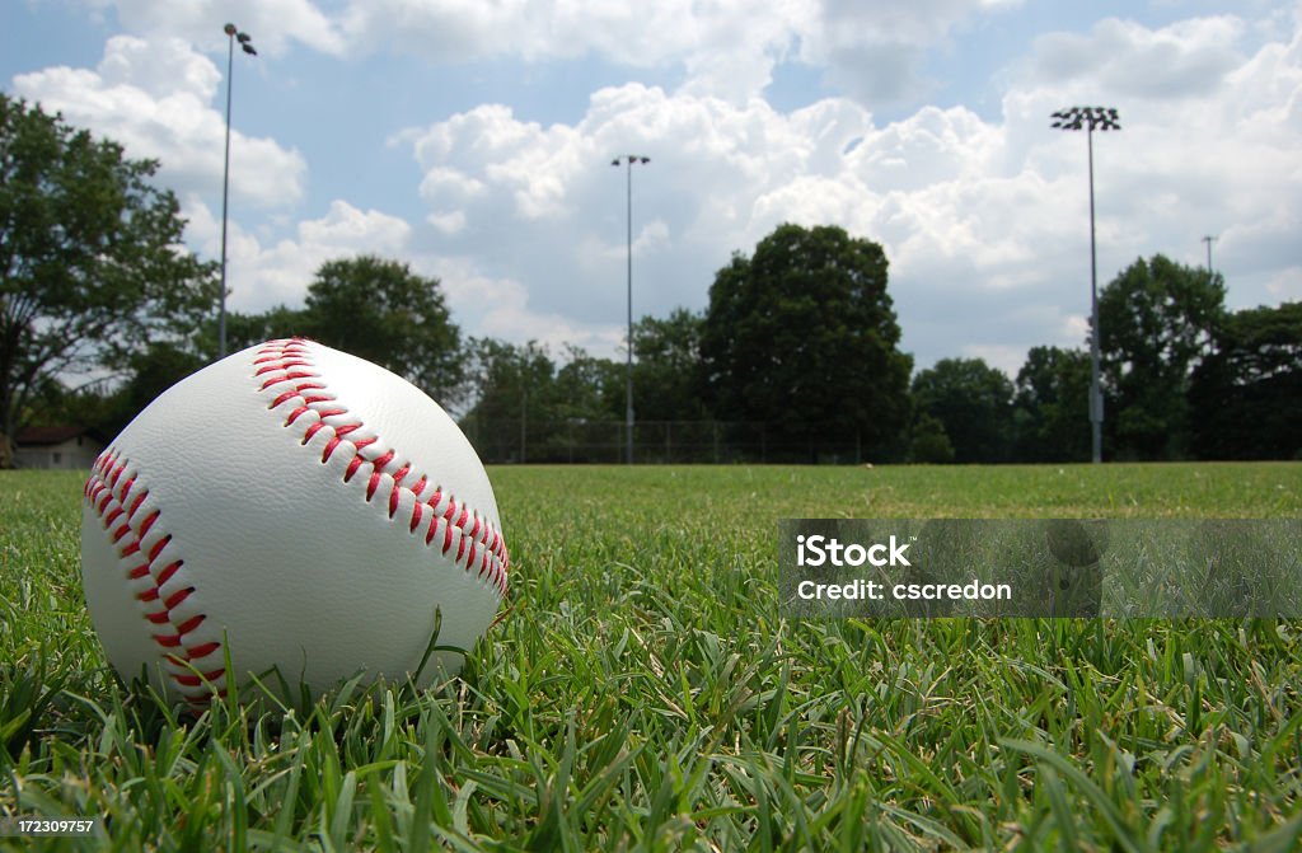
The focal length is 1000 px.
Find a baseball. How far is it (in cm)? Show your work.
Pixel: (289, 530)
Edge pixels: (83, 542), (496, 515)
Apparent size = √((496 - 83)² + (542 - 515)²) = 414 px
Actual size ≈ 7.3 cm
Distance = focal length · actual size / apparent size = 1000 · 7.3 / 414 = 17.6 cm
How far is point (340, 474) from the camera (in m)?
0.17
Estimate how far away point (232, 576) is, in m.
0.17
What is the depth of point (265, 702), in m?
0.17
